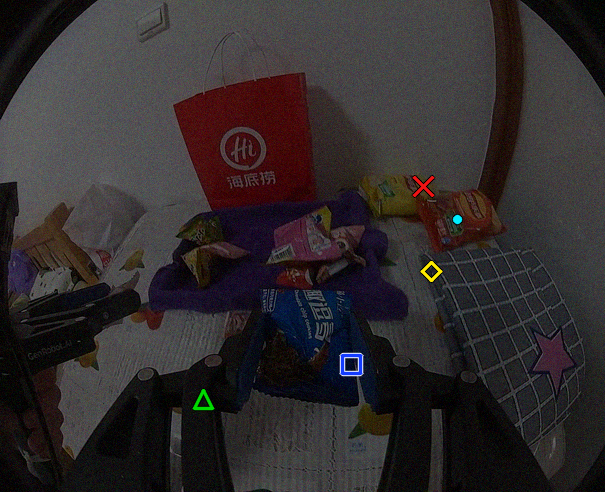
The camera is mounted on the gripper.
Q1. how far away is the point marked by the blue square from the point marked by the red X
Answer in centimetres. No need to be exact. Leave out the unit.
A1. 45

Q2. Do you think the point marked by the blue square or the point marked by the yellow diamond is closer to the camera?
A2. point marked by the blue square

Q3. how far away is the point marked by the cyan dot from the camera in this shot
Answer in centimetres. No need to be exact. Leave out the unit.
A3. 35

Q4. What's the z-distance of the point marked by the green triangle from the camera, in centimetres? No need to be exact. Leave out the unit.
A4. 6

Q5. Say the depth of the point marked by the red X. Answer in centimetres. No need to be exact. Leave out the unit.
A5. 43

